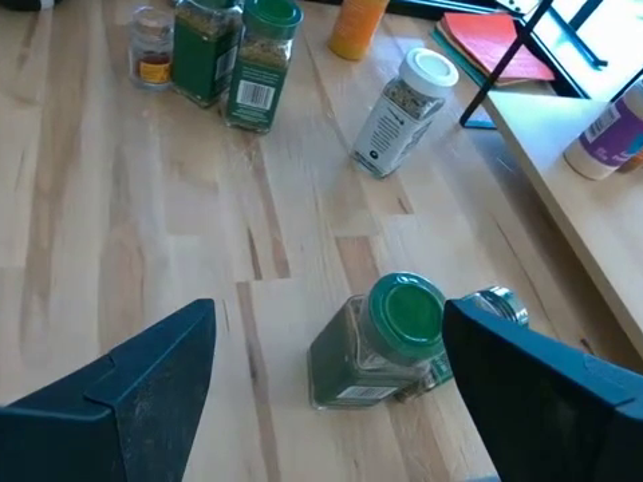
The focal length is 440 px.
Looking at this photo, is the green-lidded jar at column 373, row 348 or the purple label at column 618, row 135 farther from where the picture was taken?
purple label
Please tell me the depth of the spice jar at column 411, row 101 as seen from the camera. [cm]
34.3
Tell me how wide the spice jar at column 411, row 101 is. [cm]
4.5
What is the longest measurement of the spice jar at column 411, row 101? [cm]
11.0
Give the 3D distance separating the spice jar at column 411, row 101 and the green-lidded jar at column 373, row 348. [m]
0.221
